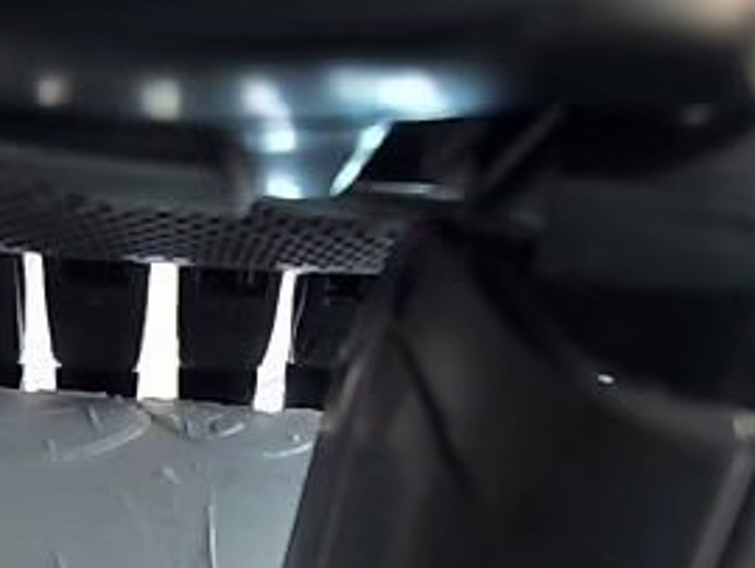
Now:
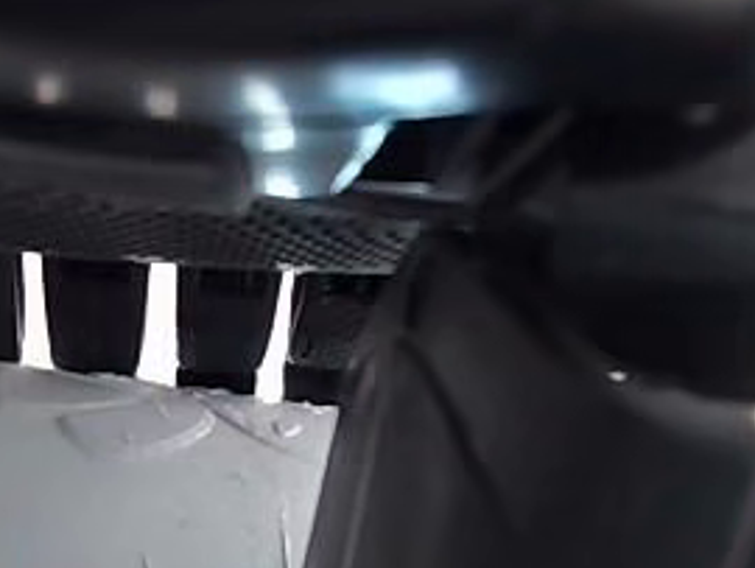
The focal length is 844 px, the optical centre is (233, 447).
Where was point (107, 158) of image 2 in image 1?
on the gripper
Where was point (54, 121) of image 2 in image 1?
on the gripper
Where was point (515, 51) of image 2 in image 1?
on the gripper
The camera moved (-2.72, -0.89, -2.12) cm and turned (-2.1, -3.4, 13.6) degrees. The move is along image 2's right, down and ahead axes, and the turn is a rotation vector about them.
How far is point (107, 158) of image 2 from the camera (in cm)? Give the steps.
Match in image 1: it moves with the camera, so can't triangulate
Depth by eye: about 5.5 cm
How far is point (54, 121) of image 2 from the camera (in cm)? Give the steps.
Match in image 1: it moves with the camera, so can't triangulate
Depth by eye: about 5.2 cm
